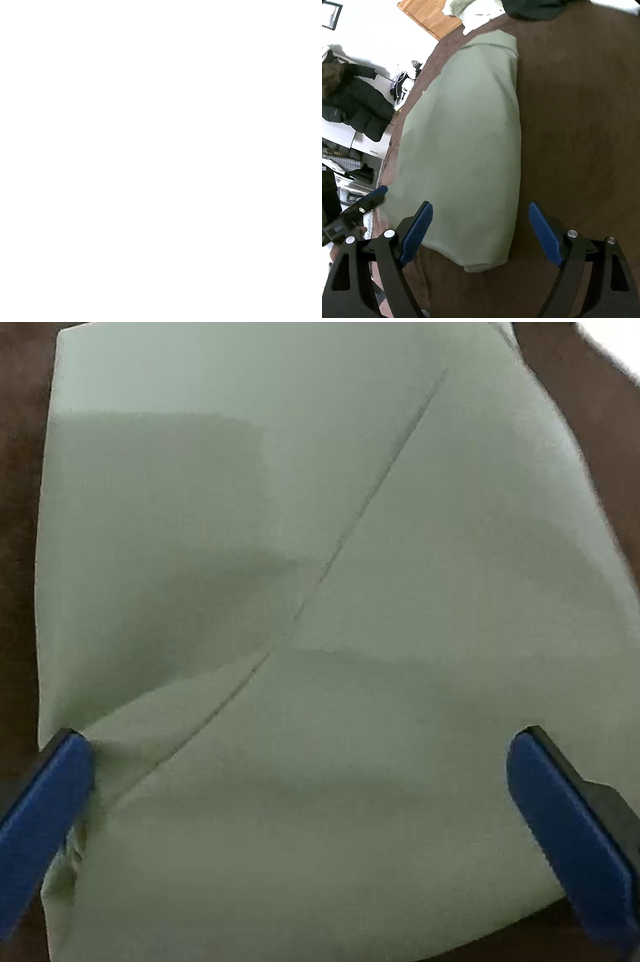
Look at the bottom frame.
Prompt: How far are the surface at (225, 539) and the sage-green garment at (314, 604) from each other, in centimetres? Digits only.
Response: 3.4

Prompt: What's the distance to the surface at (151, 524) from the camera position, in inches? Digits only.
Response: 5.8

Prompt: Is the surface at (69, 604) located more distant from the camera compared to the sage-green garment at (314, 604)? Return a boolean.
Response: false

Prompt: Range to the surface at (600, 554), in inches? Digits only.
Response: 7.8

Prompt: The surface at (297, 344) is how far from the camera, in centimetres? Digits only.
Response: 19.8

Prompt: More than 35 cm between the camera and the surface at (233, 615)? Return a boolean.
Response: false

